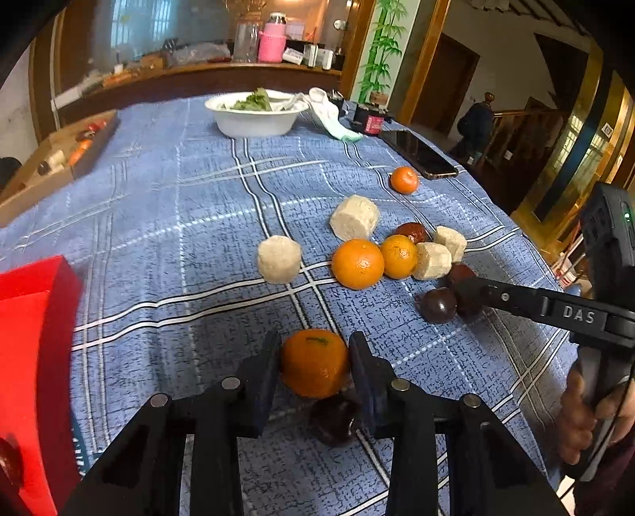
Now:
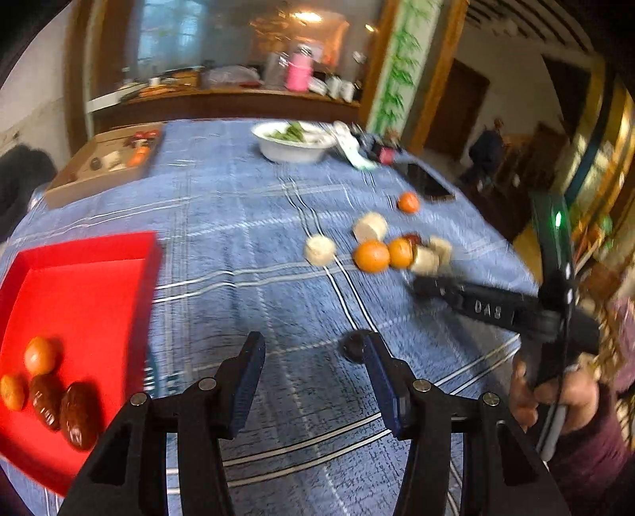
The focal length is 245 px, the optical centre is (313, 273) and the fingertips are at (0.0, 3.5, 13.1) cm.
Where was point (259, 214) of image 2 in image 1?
[198, 209]
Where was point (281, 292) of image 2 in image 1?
[220, 332]
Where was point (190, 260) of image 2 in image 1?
[109, 287]
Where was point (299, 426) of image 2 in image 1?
out of view
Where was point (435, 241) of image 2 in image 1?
[444, 232]
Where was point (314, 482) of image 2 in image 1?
out of view
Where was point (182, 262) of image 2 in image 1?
[101, 291]
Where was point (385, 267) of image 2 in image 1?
[378, 278]
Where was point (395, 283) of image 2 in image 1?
[392, 302]
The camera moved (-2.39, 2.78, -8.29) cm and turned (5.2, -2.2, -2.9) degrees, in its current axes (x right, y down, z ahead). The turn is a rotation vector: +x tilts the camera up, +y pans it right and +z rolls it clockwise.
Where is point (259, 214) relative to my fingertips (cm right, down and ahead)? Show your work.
Match in image 1: (198, 209)
Lens distortion: too large to triangulate
Estimated depth ≈ 28.5 cm
Right of the camera ≈ -6.5 cm
Down from the camera ≈ -7.2 cm
Offset = (right, down, depth) - fingertips = (-6.5, -7.2, 28.5) - (0.0, 3.5, 13.1) = (-6.5, -10.7, 15.4) cm
Between the fingers? no
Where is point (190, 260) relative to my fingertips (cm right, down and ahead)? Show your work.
Match in image 1: (109, 287)
Lens distortion: too large to triangulate
Estimated depth ≈ 22.1 cm
Right of the camera ≈ -12.3 cm
Down from the camera ≈ -1.3 cm
Offset = (right, down, depth) - fingertips = (-12.3, -1.3, 22.1) - (0.0, 3.5, 13.1) = (-12.3, -4.8, 9.0) cm
Between the fingers? no
